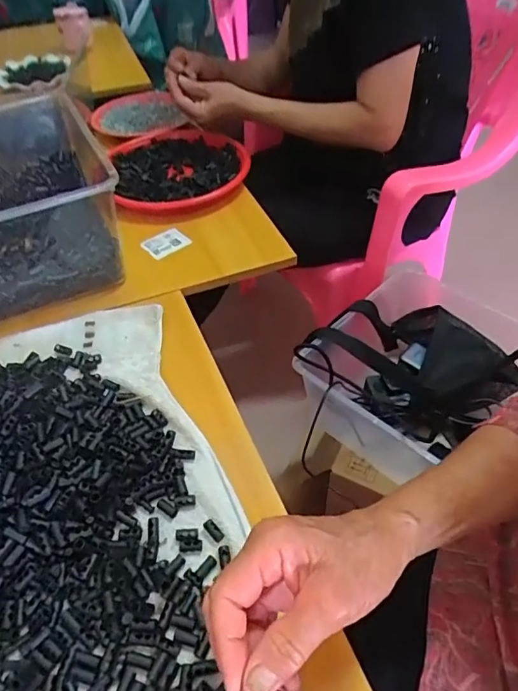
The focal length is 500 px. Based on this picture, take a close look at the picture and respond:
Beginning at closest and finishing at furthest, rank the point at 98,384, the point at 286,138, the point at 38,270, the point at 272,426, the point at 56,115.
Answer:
the point at 98,384, the point at 38,270, the point at 56,115, the point at 286,138, the point at 272,426

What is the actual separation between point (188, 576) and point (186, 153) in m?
0.70

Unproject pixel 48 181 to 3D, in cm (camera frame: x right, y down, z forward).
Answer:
(-30.9, -24.1, 73.4)

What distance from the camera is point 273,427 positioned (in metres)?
1.01

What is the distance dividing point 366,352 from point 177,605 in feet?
1.55

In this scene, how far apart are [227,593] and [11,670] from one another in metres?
0.20

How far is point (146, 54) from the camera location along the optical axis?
1.51 metres

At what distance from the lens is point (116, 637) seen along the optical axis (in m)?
0.36

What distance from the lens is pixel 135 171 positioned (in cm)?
79.7

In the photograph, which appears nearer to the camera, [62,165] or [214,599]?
[214,599]

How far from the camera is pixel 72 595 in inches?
15.05

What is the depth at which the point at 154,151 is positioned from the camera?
86.5 cm

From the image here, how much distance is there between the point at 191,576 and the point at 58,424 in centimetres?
18.7

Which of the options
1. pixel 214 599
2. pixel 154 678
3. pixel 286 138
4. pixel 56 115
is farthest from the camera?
pixel 286 138

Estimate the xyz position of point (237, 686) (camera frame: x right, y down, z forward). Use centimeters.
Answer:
(-1.1, 17.5, 25.6)

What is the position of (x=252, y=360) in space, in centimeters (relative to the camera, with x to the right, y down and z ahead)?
(-1.5, 3.3, 110.2)

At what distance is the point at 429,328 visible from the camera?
86.6 cm

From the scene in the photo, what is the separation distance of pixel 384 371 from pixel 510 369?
19.2cm

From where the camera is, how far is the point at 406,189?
821 millimetres

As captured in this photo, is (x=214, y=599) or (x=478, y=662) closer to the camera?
(x=214, y=599)

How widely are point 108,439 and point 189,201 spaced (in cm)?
39.8

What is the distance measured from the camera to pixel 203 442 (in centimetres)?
47.2

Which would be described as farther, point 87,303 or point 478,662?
point 87,303
